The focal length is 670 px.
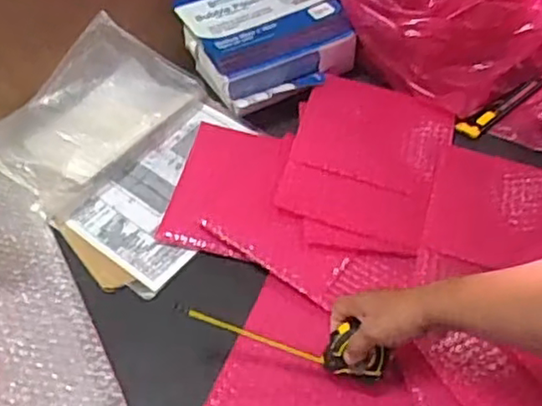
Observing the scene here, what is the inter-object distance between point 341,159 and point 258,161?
0.108m

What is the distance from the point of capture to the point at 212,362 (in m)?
0.731

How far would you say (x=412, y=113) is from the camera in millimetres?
944

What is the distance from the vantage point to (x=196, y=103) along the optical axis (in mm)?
978

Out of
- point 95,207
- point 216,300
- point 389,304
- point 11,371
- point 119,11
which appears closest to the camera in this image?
point 389,304

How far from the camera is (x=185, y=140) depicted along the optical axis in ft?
3.107

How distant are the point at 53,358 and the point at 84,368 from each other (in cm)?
3.4

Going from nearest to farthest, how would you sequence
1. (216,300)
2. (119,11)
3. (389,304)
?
(389,304)
(216,300)
(119,11)

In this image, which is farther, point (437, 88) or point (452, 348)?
point (437, 88)

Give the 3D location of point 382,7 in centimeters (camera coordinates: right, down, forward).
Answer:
(14.4, -25.2, 86.3)

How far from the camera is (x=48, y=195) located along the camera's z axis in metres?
0.856

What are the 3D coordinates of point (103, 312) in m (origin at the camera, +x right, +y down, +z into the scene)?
(-0.196, 0.128, 0.779)

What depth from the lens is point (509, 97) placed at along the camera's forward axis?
975mm

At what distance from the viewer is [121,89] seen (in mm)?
958

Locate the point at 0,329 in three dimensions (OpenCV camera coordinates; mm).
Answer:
(-295, 138, 726)

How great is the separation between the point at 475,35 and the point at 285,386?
1.713ft

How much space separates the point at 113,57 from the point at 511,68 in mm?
565

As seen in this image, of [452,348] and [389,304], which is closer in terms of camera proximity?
[389,304]

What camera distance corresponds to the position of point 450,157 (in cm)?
90.6

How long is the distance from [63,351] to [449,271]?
1.483ft

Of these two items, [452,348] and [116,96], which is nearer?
[452,348]

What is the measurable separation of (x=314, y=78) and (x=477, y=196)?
0.279 metres

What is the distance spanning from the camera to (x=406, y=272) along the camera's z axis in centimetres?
79.6
